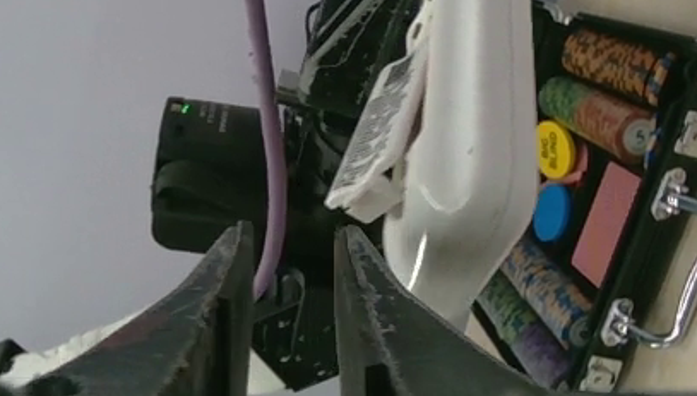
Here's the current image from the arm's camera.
The spot at (627, 259): less than 100 centimeters from camera? (yes/no)
Answer:
Yes.
Between the spot at (627, 259) and the spot at (223, 138), what's the distance?
Answer:
31.6 centimeters.
The spot at (178, 163) — depth?
Answer:
32.0 centimeters.
Could you estimate how far the spot at (365, 132) is from the camera?
Answer:
17.9 centimeters.
At what distance from the camera does the spot at (105, 38) appear?
Answer:
73.6 centimeters.
